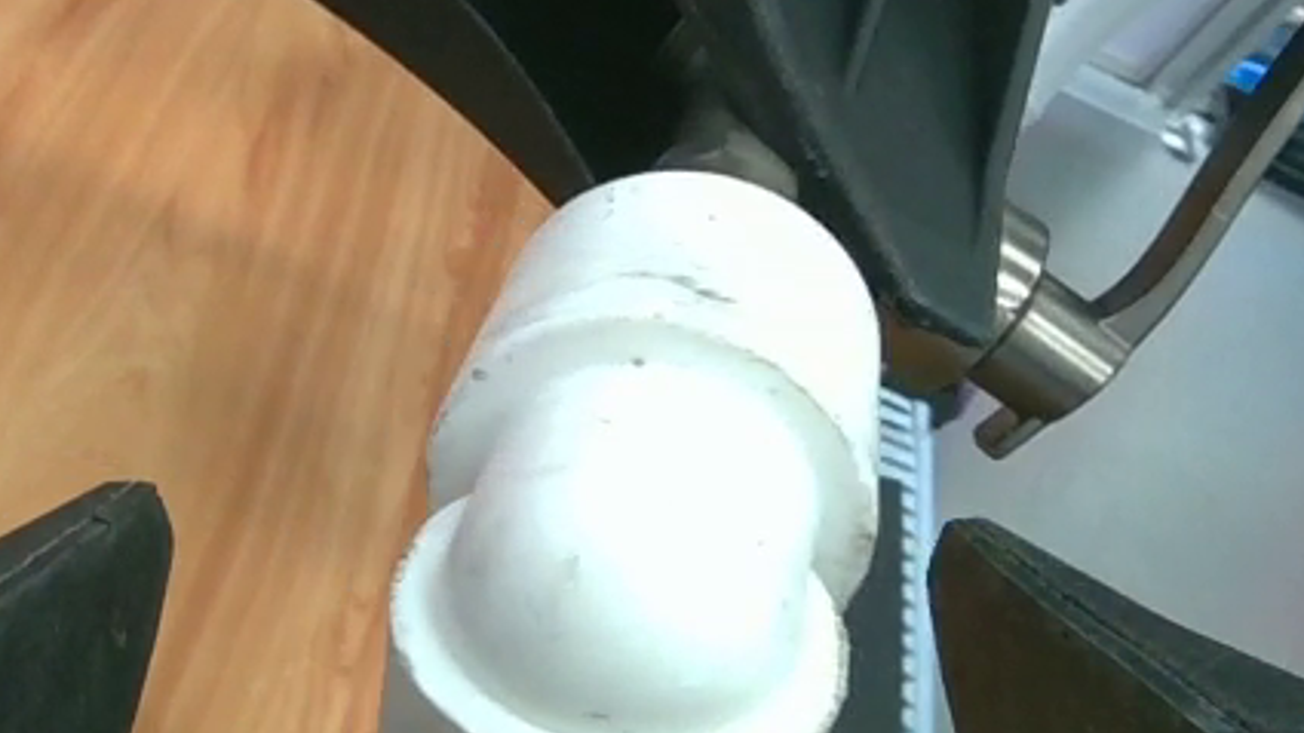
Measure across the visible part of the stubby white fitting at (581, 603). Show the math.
True size: about 3.2 cm
Endpoints: (404, 567), (846, 658)
Size in pixels = sqrt((846 - 404)^2 + (658 - 567)^2) = 451 px
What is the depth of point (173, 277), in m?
0.485
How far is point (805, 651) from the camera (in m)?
0.091
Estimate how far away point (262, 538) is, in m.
0.439
